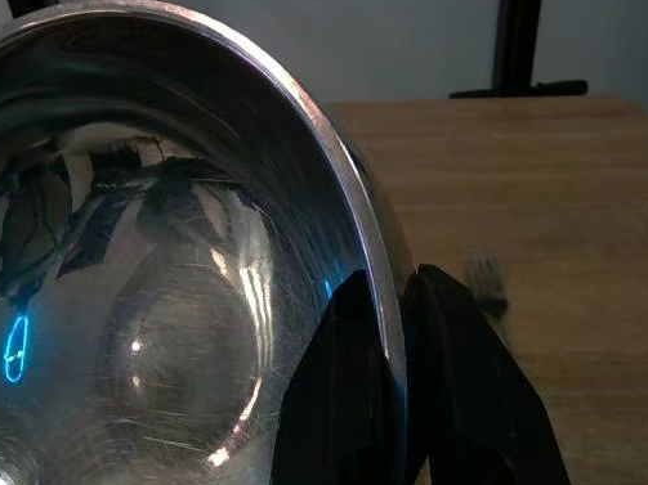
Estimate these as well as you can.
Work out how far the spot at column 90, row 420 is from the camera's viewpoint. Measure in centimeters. 14
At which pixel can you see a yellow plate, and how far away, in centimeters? yellow plate not found
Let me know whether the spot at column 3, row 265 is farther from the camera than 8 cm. yes
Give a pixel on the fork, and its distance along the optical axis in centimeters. column 485, row 286, 32 cm
